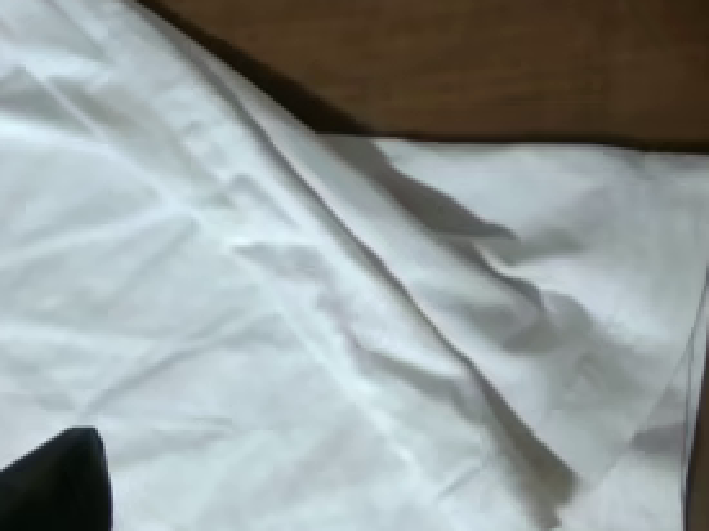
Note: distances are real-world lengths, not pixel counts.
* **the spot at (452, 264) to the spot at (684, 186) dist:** 0.080 m
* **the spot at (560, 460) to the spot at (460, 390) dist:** 0.039 m
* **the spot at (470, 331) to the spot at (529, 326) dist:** 0.020 m
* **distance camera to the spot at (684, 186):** 0.257 m
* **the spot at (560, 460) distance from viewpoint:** 0.270 m
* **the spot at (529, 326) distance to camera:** 0.274 m
